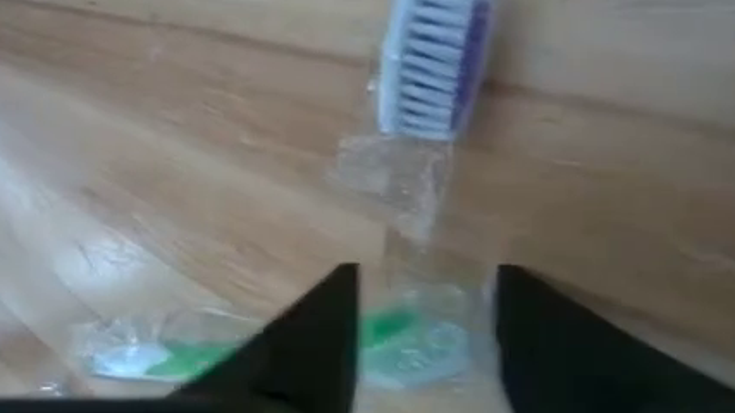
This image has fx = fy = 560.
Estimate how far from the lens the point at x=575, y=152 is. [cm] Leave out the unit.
9.3
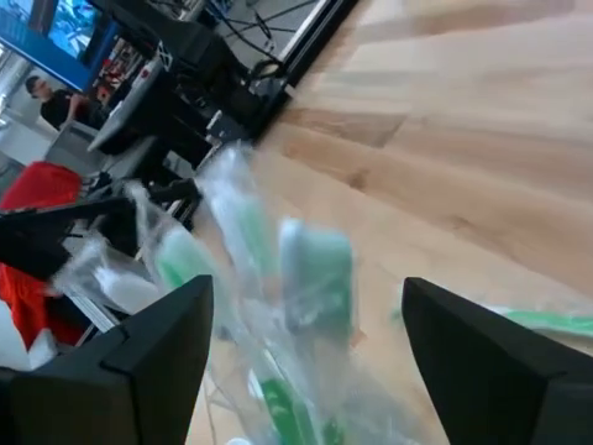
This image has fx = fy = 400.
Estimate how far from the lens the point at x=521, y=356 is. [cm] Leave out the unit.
6.6
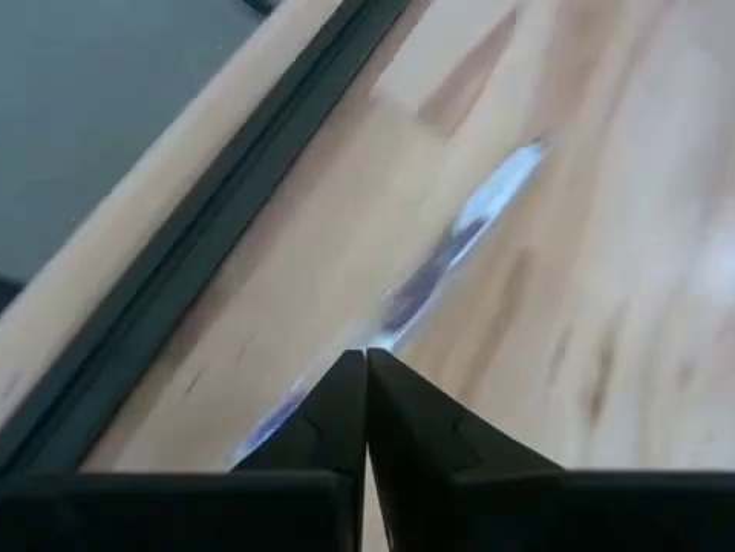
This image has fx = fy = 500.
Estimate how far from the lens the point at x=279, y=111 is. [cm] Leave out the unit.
17.7
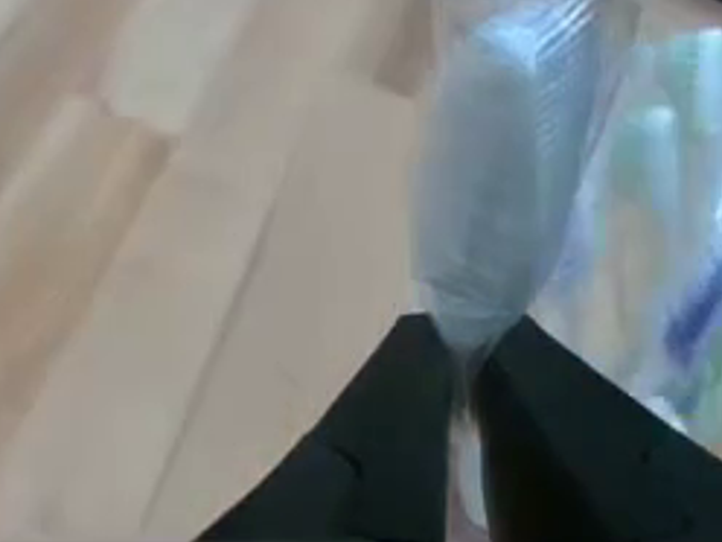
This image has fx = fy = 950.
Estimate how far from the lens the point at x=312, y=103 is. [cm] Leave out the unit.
40.6
